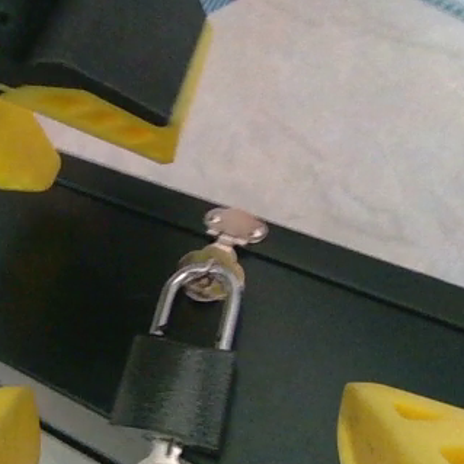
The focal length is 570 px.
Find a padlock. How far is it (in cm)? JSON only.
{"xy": [173, 393], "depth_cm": 16.1}
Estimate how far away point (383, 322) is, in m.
0.178
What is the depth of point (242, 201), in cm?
44.2
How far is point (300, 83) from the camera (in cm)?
52.1
